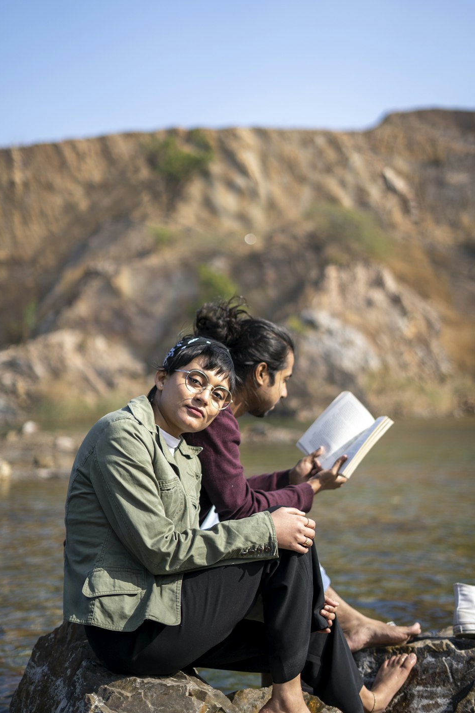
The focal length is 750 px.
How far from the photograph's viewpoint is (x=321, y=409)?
65.8 ft

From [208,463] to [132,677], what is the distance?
836mm

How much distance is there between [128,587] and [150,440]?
1.56ft

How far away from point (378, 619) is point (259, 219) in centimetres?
3131

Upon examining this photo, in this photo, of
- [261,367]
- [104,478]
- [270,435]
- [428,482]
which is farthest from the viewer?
[270,435]

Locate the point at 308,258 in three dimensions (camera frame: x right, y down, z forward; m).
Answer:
(2.69, -3.70, 28.38)

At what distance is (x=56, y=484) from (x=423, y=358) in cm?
1774

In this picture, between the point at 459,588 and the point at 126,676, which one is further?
the point at 459,588

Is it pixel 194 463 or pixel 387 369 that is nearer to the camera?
pixel 194 463

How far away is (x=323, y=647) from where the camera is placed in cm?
281

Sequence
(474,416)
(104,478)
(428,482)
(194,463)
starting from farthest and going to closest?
(474,416) → (428,482) → (194,463) → (104,478)

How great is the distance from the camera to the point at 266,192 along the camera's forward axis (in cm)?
3584

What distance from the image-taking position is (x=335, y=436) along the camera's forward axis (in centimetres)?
361

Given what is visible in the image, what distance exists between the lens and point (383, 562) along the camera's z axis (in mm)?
5984

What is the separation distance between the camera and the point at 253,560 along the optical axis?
8.35 feet

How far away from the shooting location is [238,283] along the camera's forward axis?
2896cm

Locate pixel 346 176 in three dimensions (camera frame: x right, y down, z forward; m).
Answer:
(5.41, -8.90, 37.23)

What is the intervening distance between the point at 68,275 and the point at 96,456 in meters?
30.8

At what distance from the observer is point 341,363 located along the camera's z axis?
22793mm

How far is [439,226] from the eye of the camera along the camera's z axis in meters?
36.6

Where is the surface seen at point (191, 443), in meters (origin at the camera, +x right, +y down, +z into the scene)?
(-0.19, 0.35, 3.00)

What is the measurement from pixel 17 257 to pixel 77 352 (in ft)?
41.8

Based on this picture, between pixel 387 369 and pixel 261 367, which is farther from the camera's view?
pixel 387 369
